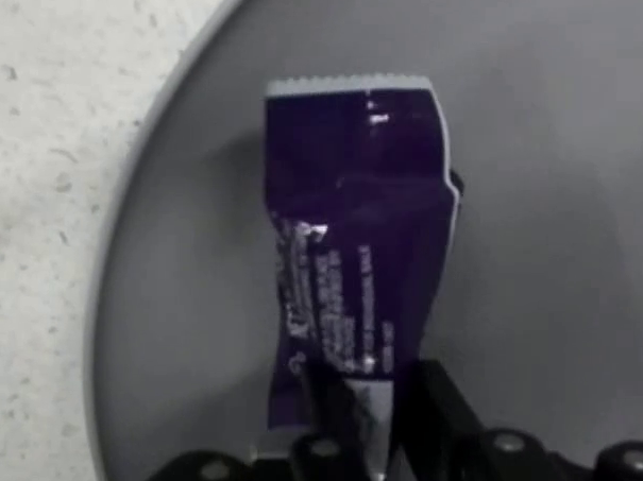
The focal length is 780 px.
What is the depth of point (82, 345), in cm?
19.8
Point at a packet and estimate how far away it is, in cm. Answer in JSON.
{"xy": [359, 202], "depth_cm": 13.5}
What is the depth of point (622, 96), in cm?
16.2
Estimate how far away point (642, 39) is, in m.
0.158
